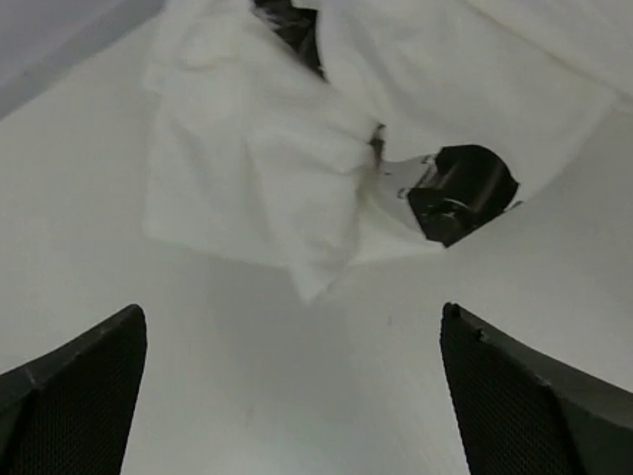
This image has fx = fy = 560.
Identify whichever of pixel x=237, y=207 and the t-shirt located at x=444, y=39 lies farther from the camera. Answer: I'd go with pixel x=237, y=207.
